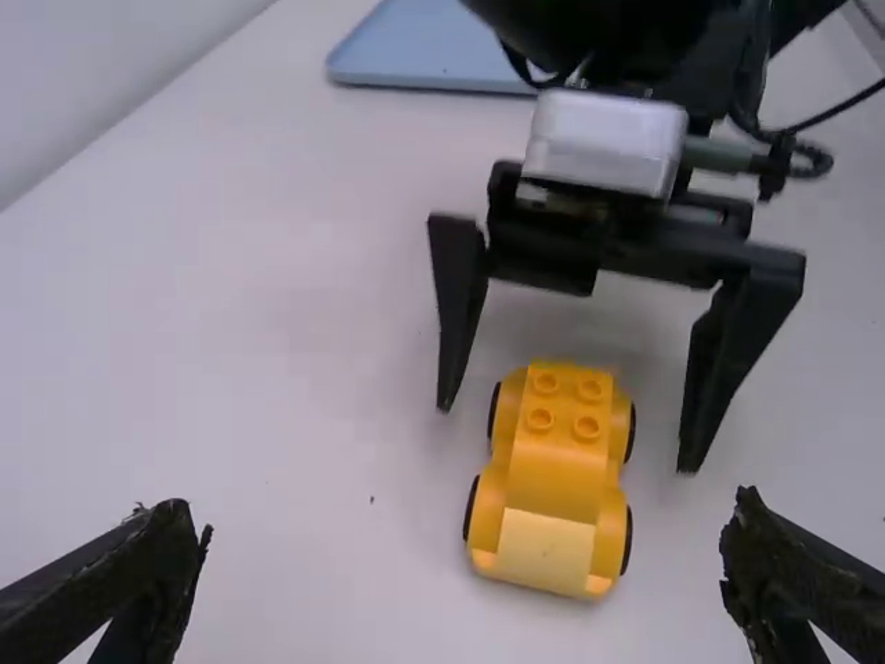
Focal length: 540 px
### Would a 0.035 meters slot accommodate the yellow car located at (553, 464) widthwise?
nope

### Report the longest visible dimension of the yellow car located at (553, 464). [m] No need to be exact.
I'd guess 0.08 meters.

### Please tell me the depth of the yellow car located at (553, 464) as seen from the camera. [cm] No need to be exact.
It's about 19 centimeters away.

